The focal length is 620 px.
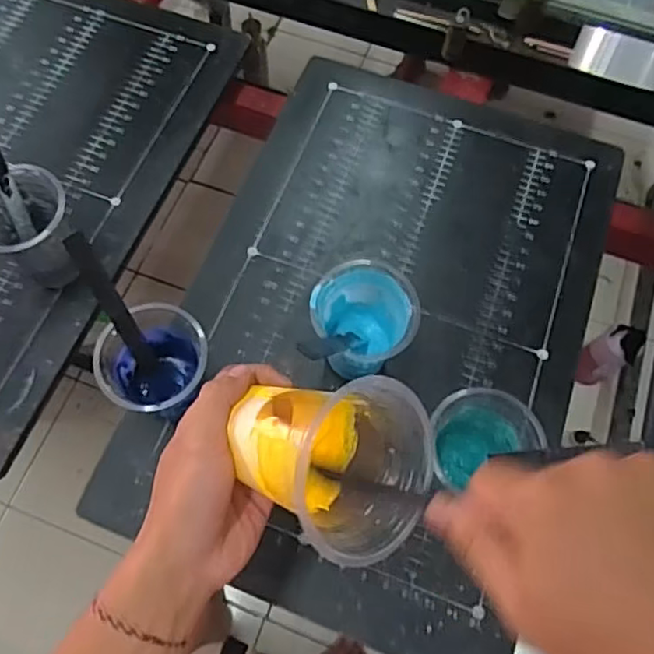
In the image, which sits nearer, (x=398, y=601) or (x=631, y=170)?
(x=398, y=601)

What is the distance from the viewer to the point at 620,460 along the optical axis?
245 mm

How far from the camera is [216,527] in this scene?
35.0cm

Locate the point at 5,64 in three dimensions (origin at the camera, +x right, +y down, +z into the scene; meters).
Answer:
(-0.393, -0.322, 0.732)

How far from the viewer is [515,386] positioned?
2.040 ft

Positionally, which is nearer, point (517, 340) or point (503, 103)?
point (517, 340)

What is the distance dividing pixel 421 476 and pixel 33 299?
47.1cm

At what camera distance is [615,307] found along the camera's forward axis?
1.557 meters

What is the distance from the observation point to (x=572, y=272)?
670 mm

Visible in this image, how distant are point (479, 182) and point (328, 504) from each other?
474 millimetres

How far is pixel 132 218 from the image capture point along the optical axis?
0.671 meters

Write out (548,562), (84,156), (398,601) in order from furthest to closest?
(84,156)
(398,601)
(548,562)

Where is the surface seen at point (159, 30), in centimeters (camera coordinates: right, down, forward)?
(-21.5, -37.9, 77.0)

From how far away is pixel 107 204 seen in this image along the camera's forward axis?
0.688 metres

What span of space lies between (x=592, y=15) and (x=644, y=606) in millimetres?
786

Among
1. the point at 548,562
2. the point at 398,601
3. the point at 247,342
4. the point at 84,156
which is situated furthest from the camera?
the point at 84,156

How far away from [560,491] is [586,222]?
20.94 inches

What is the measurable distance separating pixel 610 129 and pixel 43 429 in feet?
5.472

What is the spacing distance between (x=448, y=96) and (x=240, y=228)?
316 mm

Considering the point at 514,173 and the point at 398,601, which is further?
the point at 514,173

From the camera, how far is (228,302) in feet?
2.095

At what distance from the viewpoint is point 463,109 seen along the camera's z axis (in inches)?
29.38

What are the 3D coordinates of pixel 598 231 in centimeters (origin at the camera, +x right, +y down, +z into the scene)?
(29.8, -10.6, 69.2)
